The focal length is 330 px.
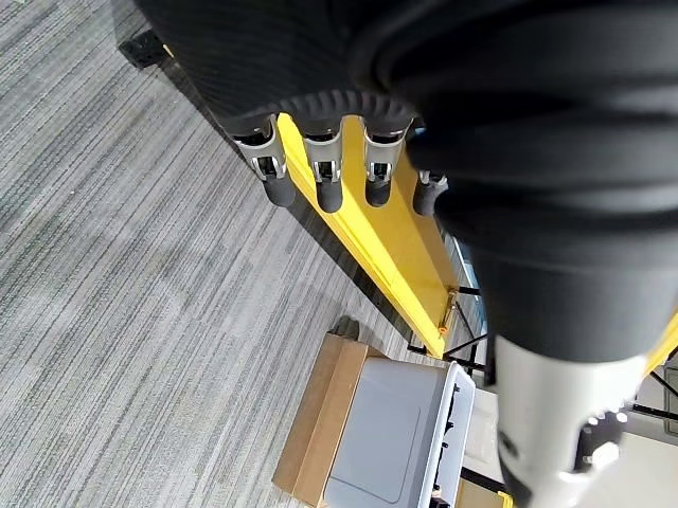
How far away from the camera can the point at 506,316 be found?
0.062 meters

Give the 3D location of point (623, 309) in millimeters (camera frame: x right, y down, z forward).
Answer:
(42, 6, 51)

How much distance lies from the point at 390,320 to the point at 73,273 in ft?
3.141

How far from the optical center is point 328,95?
0.239ft

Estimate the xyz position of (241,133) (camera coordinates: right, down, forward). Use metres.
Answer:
(-0.034, -0.045, 0.108)

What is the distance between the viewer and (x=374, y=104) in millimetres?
79

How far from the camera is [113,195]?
1.714 ft

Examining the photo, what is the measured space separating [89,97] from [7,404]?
0.450 metres

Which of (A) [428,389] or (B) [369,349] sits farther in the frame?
(B) [369,349]

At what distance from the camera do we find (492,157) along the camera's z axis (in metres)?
0.049

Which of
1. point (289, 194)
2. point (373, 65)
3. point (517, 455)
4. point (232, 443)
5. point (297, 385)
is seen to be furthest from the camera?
point (297, 385)

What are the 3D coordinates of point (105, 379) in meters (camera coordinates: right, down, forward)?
(-0.380, 0.168, 0.525)

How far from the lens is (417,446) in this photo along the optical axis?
0.733 meters

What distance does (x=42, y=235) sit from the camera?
459 millimetres

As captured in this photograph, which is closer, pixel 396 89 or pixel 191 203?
pixel 396 89

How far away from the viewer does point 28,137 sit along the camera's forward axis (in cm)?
44.7

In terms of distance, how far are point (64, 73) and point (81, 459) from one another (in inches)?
22.81

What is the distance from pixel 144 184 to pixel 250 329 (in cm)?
35.0

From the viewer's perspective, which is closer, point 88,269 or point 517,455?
point 517,455

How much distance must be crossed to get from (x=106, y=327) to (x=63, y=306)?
6.5cm

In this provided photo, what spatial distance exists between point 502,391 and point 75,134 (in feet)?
2.101

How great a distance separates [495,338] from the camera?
68mm

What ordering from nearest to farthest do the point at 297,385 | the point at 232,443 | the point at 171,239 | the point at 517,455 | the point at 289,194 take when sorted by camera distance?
the point at 517,455, the point at 289,194, the point at 171,239, the point at 232,443, the point at 297,385
